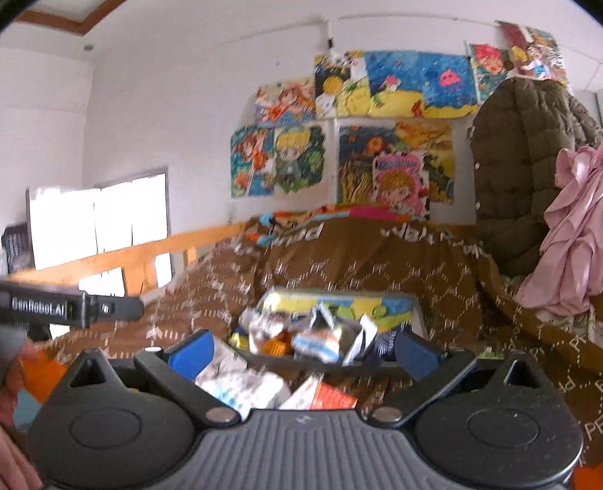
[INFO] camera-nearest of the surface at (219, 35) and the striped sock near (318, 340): the striped sock near (318, 340)
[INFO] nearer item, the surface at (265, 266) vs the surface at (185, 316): the surface at (185, 316)
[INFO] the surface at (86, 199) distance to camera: 1.76 metres
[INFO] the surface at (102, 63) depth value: 1.76 metres
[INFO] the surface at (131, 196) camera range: 1.76 metres
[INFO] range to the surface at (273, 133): 1.34 metres
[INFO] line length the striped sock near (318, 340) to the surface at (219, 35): 1.81 metres
